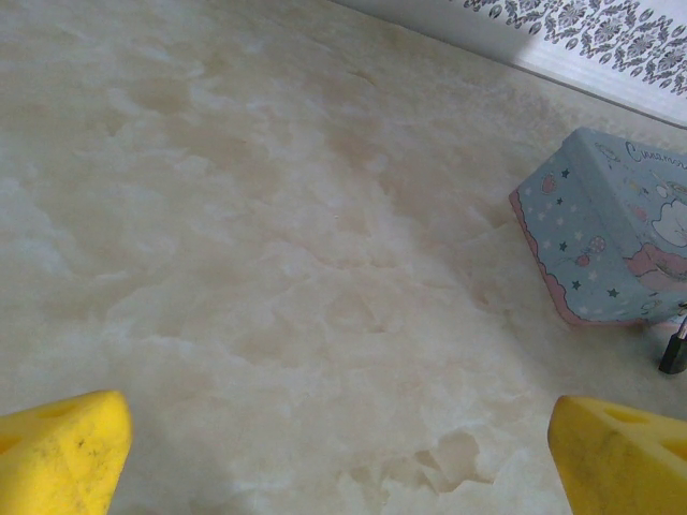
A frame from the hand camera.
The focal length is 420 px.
the padlock at pixel (674, 352) distance to camera - 302 millimetres
the surface at (242, 57) distance to camera - 323 millimetres
the surface at (172, 142) distance to camera - 255 millimetres
the surface at (32, 173) distance to camera - 211 millimetres
the surface at (108, 356) distance to camera - 181 millimetres
the surface at (49, 355) distance to camera - 173 millimetres
closer one (the surface at (444, 94), the surface at (607, 58)) - the surface at (444, 94)
